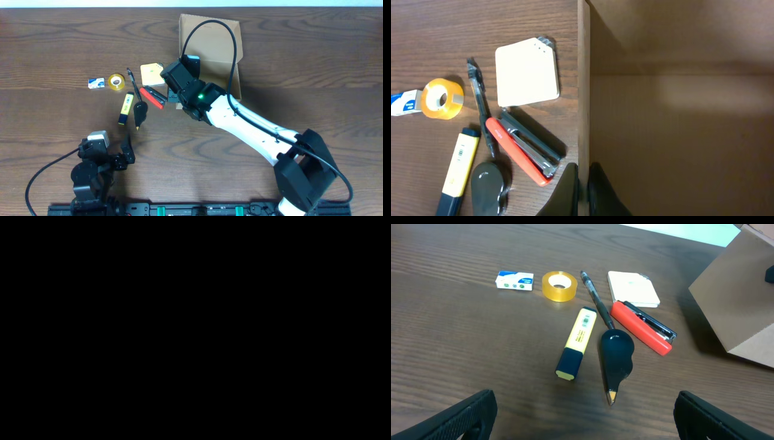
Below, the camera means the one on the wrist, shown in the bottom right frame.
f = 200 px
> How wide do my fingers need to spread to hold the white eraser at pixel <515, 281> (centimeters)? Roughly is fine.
3 cm
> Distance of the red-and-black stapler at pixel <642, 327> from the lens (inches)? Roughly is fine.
11 in
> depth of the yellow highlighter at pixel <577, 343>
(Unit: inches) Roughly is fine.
9 in
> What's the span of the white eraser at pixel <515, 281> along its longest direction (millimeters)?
54 mm
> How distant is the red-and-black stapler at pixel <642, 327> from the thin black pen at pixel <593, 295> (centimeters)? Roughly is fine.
10 cm
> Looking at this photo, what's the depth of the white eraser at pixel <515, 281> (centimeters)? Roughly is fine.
29 cm
